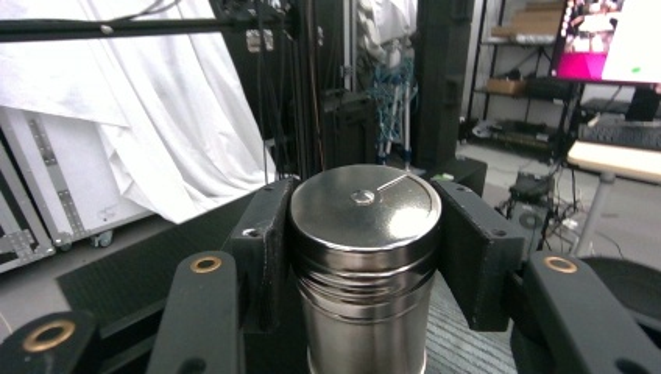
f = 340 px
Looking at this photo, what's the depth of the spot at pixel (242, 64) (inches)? Approx. 72 in.
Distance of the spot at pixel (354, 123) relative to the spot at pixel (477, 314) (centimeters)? Approx. 196 cm.
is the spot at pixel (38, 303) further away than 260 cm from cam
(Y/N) N.
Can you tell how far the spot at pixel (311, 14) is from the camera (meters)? Approx. 1.15 m.
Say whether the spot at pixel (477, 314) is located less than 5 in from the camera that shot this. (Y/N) Y.
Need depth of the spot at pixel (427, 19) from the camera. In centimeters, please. Approx. 208 cm.
